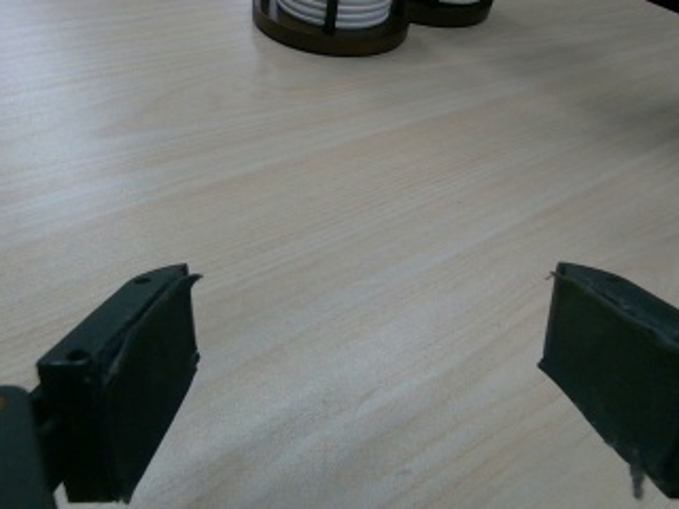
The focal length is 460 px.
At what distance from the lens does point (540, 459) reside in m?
0.13

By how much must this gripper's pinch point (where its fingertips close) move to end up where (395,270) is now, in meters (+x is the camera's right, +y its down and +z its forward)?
(0.012, -0.002, 0.058)

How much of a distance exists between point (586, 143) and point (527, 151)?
0.04m

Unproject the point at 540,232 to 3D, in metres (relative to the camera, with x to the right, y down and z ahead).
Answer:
(0.086, -0.010, 0.199)

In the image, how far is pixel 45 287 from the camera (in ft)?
0.48

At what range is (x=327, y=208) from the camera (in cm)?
19.0

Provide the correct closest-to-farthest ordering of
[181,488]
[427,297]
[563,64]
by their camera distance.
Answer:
[181,488] → [427,297] → [563,64]

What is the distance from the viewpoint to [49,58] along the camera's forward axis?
0.24 meters

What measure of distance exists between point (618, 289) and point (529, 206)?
0.14 m

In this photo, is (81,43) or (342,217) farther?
(81,43)

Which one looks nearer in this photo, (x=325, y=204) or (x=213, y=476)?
(x=213, y=476)

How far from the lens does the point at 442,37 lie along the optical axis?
32.8 cm

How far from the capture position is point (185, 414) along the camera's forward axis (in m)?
0.12

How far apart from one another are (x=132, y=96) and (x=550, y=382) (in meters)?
0.22

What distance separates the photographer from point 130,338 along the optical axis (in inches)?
2.68

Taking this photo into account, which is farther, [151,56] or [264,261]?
[151,56]

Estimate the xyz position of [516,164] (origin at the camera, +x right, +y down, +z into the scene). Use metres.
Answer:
(0.089, -0.045, 0.232)

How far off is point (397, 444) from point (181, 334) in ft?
0.24

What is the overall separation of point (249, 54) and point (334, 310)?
189 mm

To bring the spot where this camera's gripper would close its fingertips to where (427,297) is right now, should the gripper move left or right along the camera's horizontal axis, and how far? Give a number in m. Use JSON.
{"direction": "right", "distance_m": 0.023}

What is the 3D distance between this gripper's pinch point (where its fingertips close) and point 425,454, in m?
0.05

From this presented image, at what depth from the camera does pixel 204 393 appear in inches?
5.12

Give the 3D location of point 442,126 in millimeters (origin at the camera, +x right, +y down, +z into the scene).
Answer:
(55, -69, 247)

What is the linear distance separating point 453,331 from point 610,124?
0.651 feet

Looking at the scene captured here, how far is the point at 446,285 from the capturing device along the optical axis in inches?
6.71

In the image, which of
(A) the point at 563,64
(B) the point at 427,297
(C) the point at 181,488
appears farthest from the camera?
(A) the point at 563,64

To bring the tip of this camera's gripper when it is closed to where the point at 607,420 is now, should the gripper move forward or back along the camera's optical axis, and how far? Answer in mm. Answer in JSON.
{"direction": "back", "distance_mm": 35}
